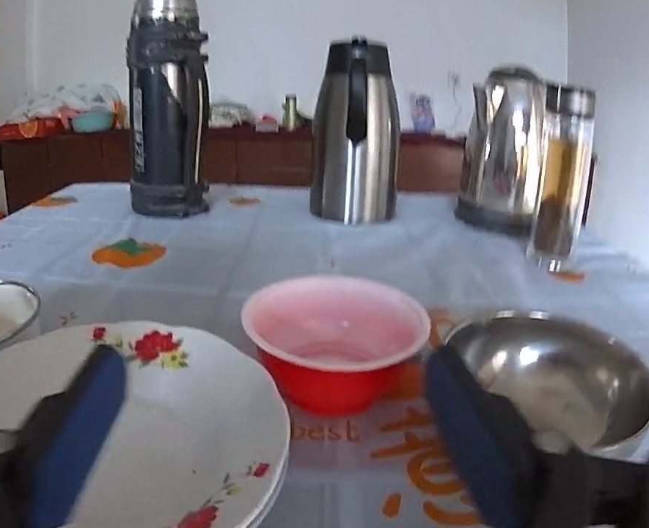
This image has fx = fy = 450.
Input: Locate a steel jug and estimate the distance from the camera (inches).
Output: [356, 134], 22 in
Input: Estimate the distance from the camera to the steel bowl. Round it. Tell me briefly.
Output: Estimated at 9 in.
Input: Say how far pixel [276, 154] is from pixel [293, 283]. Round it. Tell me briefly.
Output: About 80 in apart.
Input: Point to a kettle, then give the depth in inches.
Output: [502, 148], 24 in
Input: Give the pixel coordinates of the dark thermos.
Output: [169, 111]
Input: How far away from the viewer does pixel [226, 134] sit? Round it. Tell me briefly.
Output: Maybe 87 in.
